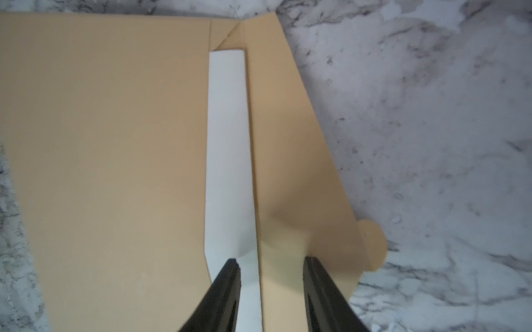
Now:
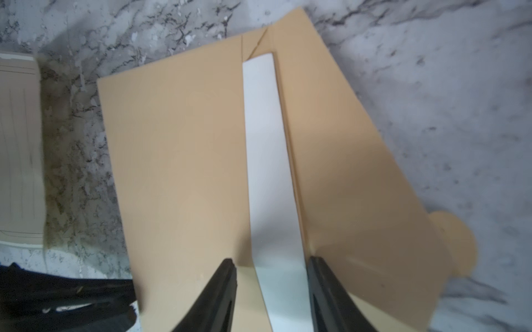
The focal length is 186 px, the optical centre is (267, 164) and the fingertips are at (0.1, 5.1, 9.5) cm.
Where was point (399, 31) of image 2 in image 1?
[312, 33]
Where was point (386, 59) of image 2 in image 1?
[303, 58]
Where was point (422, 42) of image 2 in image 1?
[330, 44]
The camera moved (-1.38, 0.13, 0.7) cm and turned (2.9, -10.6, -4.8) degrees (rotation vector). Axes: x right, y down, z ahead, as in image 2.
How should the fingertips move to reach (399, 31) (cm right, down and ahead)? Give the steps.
Match in image 1: (312, 33)
Lens distortion: small
Corrected for the turn = (312, 33) rotated by (-2.9, 10.6, 4.8) degrees = (359, 44)
Disparity in x = 359 - 399 = -40 px
Pixels from centre = 359 - 267 = 92 px
Depth = (focal length * move right - pixels from centre * move ahead) / disparity = (186 * (-1.38) - 92 * 0.7) / (-40) = (-256.68 - 64.4) / (-40) = -321.08 / (-40) = 8.0 cm
Right of the camera: about 5.7 cm
Down from the camera: about -5.4 cm
From the fingertips = (right, down, depth) - fingertips = (5.7, -5.4, 8.0) - (0.1, 5.1, 9.5) = (5.6, -10.5, -1.5) cm
Between the fingers? no
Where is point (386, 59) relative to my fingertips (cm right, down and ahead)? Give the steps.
Match in image 1: (303, 58)
Lens distortion: small
Corrected for the turn = (303, 58) rotated by (-2.9, 10.6, 4.8) degrees = (348, 69)
Disparity in x = 348 - 386 = -38 px
Pixels from centre = 348 - 267 = 81 px
Depth = (focal length * move right - pixels from centre * move ahead) / disparity = (186 * (-1.38) - 81 * 0.7) / (-38) = (-256.68 - 56.7) / (-38) = -313.38 / (-38) = 8.2 cm
Right of the camera: about 5.3 cm
Down from the camera: about -4.4 cm
From the fingertips = (right, down, depth) - fingertips = (5.3, -4.4, 8.2) - (0.1, 5.1, 9.5) = (5.2, -9.5, -1.3) cm
Between the fingers? no
